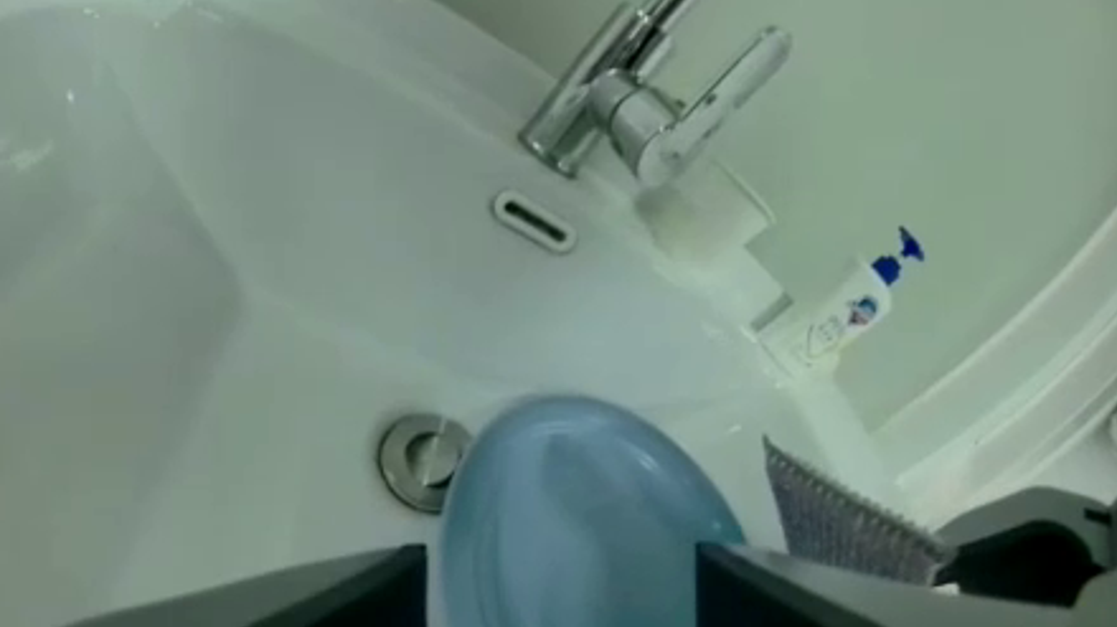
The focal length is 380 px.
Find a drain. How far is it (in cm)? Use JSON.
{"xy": [422, 445], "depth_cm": 21.4}
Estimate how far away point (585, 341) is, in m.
0.269
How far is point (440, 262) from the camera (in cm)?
21.0
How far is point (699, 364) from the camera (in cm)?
31.5
